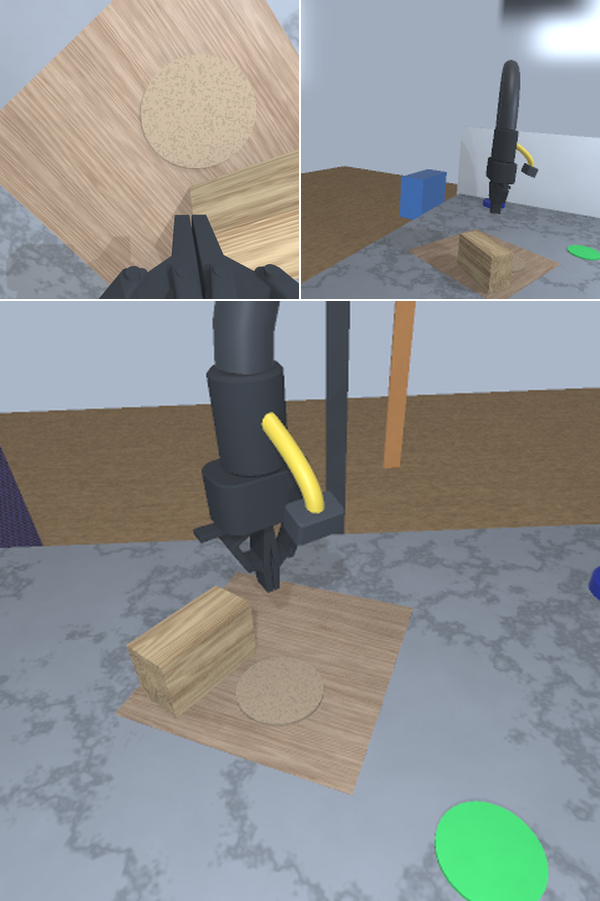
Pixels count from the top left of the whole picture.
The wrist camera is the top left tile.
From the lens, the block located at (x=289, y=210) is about 15.1 centimetres away.
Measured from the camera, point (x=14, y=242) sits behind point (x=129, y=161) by 4.3 centimetres.
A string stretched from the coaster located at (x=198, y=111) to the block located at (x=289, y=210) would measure 10.2 centimetres.
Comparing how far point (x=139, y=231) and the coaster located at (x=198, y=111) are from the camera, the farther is point (x=139, y=231).
